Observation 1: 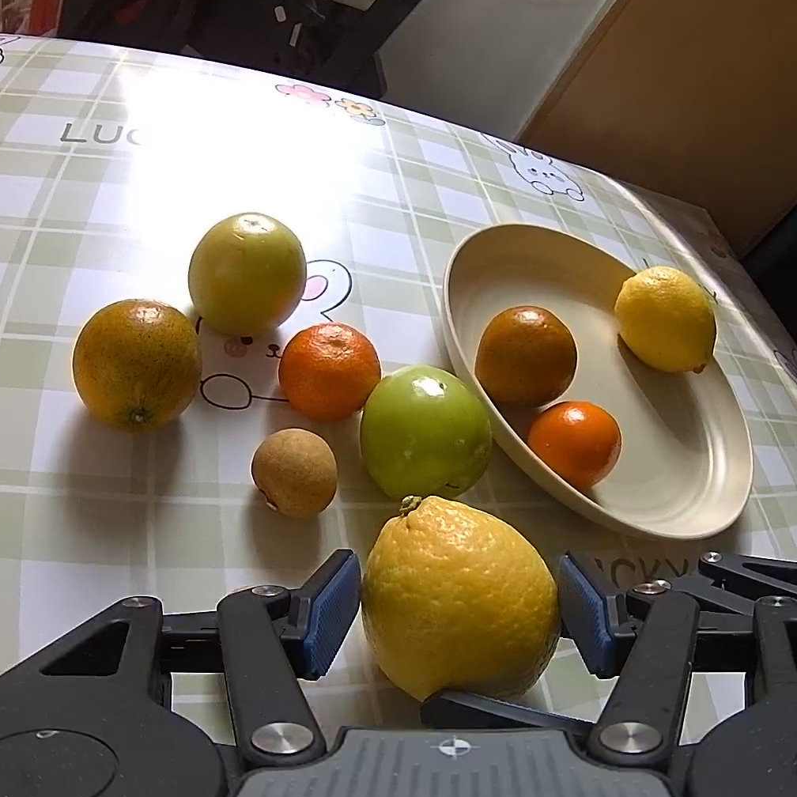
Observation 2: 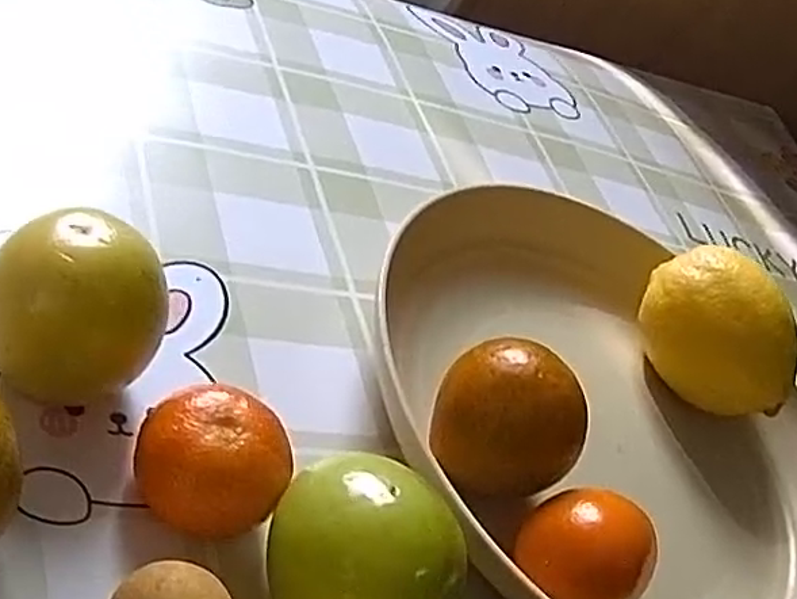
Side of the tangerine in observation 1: right.
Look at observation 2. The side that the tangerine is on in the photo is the left.
